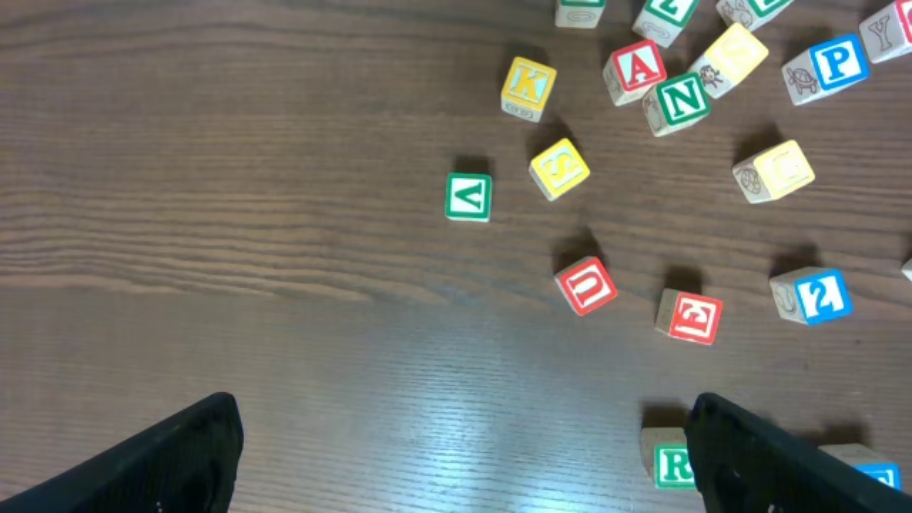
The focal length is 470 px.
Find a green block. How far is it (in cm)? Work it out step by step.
Position in the image: (470, 194)
Edges: (467, 219), (470, 174)
Span in the image = √((470 − 467)² + (219 − 174)²) = 45 px
Physical span ≈ 3.1 cm
Depth = focal length × physical span / span in the image = 470 × 3.1 / 45 = 32.4 cm
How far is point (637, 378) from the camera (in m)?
0.34
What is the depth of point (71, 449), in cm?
38.0
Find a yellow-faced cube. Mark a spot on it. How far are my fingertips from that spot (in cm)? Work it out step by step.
Where the fingertips would meet: at (454, 420), depth ≈ 9.5 cm
Yellow-faced cube: at (523, 94), depth ≈ 31.4 cm
Forward = object depth − fingertip depth = 31.4 − 9.5 = 21.9 cm
Right of the fingertips ≈ 4.4 cm
Down from the fingertips ≈ -14.4 cm
Total distance = √(forward² + right² + down²) = √(21.9² + 4.4² + (-14.4)²) = 26.6 cm
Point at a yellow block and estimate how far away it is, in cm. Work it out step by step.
Position in the image: (736, 54)
Edges: (719, 70), (753, 37)
Span in the image = √((753 − 719)² + (70 − 37)²) = 47 px
Physical span ≈ 3.0 cm
Depth = focal length × physical span / span in the image = 470 × 3.0 / 47 = 30.0 cm
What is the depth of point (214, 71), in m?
0.37
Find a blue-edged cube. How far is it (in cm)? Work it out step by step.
Position in the image: (828, 69)
Edges: (817, 46), (834, 93)
Span in the image = √((834 − 817)² + (93 − 46)²) = 50 px
Physical span ≈ 3.2 cm
Depth = focal length × physical span / span in the image = 470 × 3.2 / 50 = 30.1 cm
